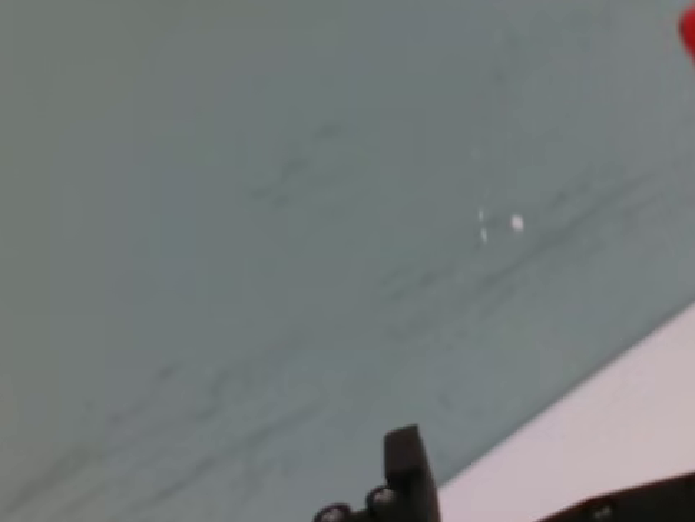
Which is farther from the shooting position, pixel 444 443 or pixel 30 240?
pixel 444 443

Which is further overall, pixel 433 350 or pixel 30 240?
pixel 433 350

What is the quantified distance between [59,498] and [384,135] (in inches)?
11.58

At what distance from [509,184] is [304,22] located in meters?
0.175

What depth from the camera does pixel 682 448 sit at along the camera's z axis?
48.0 centimetres

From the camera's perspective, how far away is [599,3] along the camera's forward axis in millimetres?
599

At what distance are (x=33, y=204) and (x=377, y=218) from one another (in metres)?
0.206

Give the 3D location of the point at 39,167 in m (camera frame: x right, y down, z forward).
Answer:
(-0.174, -0.053, 0.500)

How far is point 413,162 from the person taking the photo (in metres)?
0.566

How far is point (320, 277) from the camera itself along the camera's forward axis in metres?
0.552

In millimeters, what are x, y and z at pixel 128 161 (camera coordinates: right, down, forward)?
(-128, -58, 513)

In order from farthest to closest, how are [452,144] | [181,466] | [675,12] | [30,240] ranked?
[675,12] > [452,144] > [181,466] > [30,240]

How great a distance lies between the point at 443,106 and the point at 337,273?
13.2 cm

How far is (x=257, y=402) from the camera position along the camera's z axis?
54.6 cm

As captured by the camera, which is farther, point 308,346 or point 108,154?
point 308,346

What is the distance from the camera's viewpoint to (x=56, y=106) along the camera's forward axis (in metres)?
0.500

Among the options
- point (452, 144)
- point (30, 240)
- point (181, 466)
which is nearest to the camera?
point (30, 240)

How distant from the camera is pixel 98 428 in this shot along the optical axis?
519 mm

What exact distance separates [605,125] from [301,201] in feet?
0.753

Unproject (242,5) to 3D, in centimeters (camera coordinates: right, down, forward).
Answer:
(-6.3, -15.5, 52.5)

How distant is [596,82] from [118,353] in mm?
370

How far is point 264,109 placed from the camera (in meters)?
0.534

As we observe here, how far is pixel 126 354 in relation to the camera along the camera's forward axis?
521 millimetres
